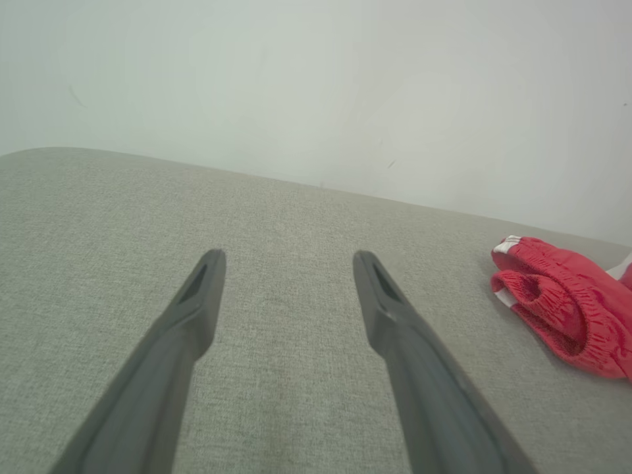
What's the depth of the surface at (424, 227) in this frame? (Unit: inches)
Maybe 15.5 in.
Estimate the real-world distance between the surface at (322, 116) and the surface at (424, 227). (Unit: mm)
roughly 290 mm
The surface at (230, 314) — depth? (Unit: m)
The surface at (230, 314) sits about 0.216 m away.
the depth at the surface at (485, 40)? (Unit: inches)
The depth is 20.8 in.
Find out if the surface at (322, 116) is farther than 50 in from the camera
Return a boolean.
False
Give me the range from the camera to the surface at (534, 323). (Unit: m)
It's about 0.270 m away.
